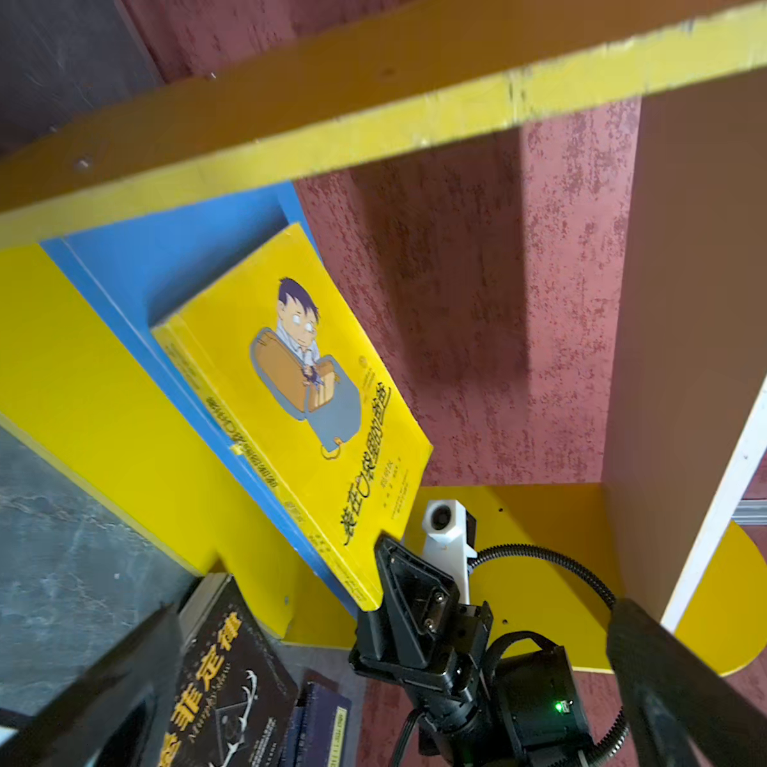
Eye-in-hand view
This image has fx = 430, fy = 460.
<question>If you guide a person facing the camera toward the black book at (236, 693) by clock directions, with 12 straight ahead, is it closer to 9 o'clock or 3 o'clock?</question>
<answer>3 o'clock</answer>
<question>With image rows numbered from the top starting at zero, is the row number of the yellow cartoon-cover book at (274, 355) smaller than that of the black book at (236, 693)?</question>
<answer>Yes</answer>
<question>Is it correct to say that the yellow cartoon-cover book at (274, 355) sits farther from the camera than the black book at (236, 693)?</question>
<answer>No</answer>
